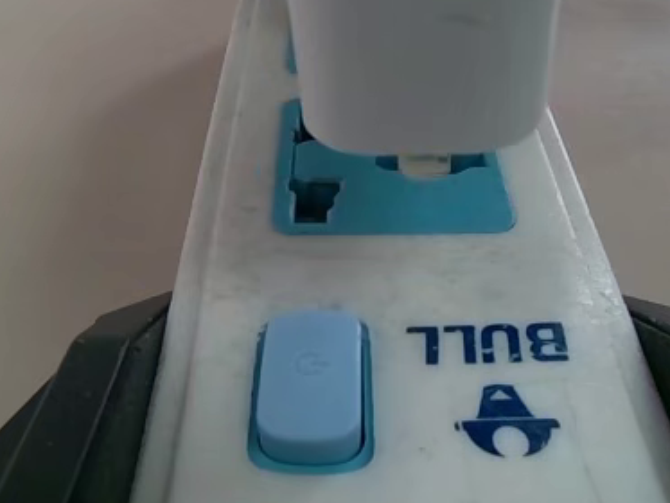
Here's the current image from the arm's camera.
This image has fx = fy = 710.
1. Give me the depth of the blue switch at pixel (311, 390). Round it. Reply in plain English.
The depth of the blue switch at pixel (311, 390) is 7 cm.
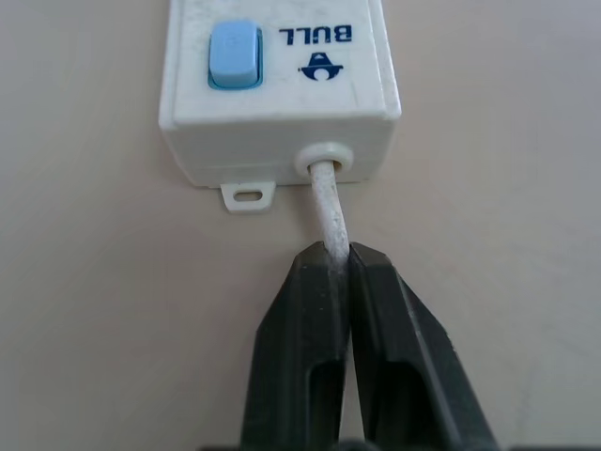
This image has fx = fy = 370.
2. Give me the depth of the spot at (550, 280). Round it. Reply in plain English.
The depth of the spot at (550, 280) is 11 cm.
